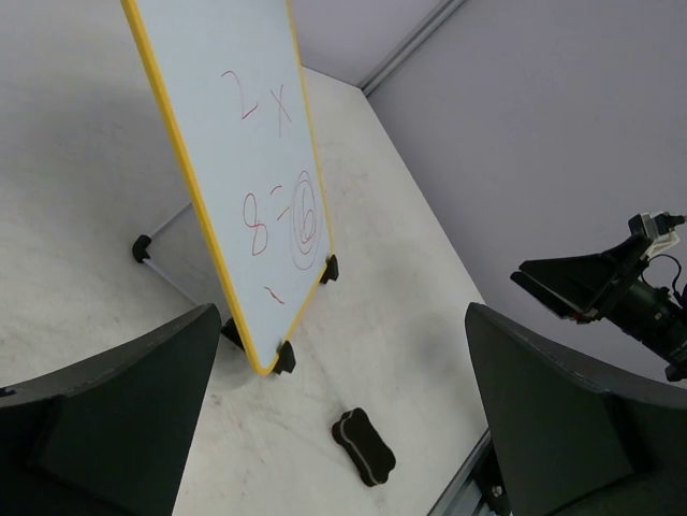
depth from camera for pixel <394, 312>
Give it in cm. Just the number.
60.7
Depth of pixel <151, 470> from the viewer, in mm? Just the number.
99
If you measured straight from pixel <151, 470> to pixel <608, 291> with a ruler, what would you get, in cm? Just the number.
47.0
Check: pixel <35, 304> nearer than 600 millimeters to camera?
Yep.
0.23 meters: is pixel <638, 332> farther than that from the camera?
Yep.
